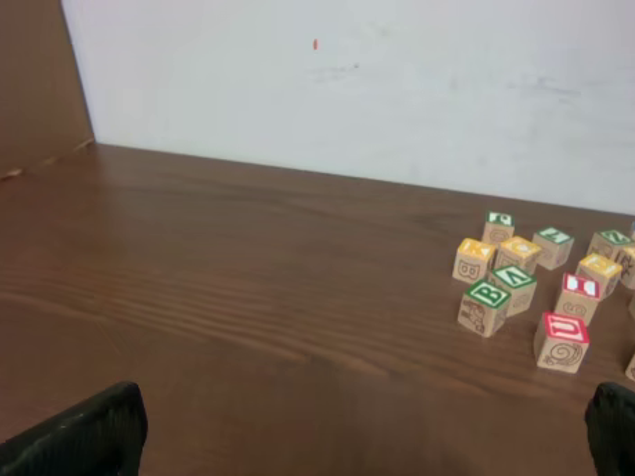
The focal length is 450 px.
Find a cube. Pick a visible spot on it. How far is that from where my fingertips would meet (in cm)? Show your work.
Where the fingertips would meet: pixel (358, 409), depth ≈ 9.5 cm
Cube: pixel (560, 345), depth ≈ 32.4 cm
Forward = object depth - fingertip depth = 32.4 - 9.5 = 22.9 cm
Right of the fingertips ≈ 14.4 cm
Down from the fingertips ≈ 3.5 cm
Straight-line distance = √(forward² + right² + down²) = √(22.9² + 14.4² + 3.5²) = 27.3 cm
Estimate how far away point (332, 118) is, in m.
0.602
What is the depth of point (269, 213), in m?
0.524
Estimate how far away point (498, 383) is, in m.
0.323
